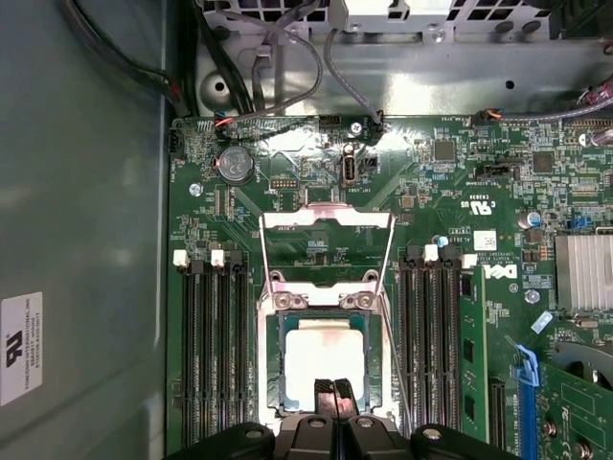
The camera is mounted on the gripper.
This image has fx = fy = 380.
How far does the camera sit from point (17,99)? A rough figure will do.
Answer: About 0.11 m.
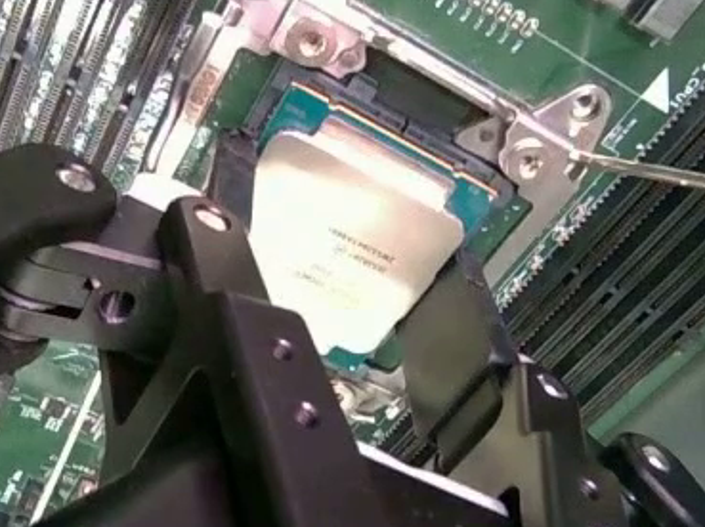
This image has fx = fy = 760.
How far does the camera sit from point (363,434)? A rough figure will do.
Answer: About 0.19 m.
